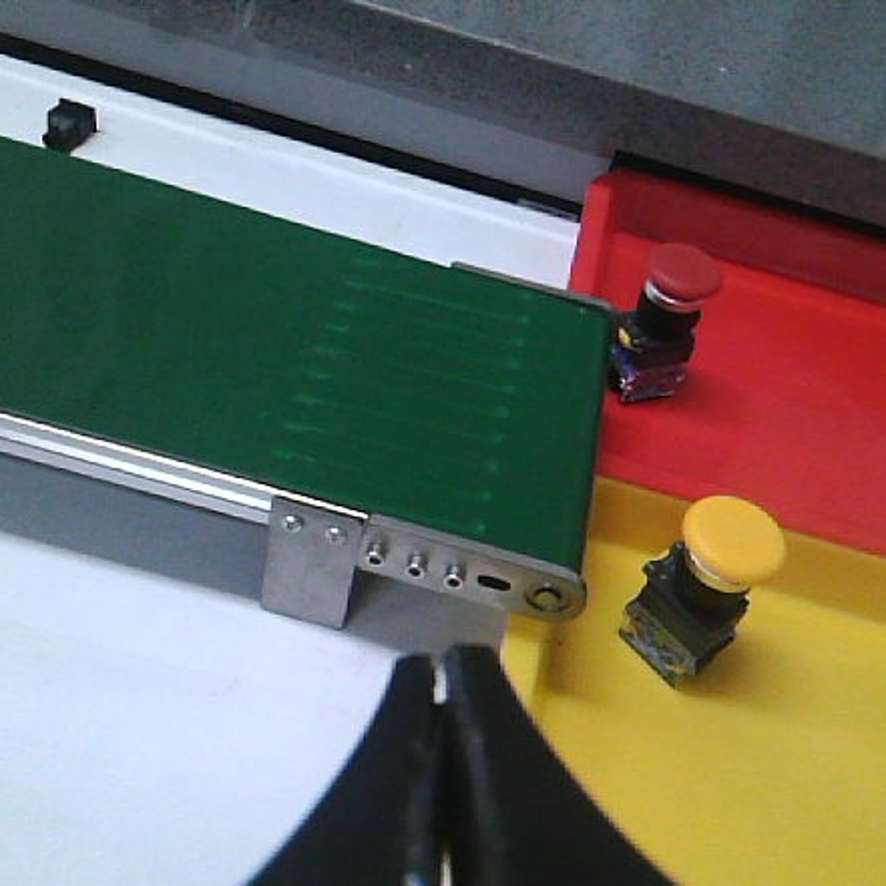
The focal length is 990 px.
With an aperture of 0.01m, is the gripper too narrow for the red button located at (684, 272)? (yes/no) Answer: yes
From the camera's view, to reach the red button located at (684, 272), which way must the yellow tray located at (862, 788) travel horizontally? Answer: left
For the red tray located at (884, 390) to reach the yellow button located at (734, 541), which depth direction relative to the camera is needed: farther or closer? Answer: closer
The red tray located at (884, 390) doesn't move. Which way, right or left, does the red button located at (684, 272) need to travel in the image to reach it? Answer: right
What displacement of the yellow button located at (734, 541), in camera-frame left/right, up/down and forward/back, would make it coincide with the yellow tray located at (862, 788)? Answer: right 0.057m, down 0.097m and forward 0.029m
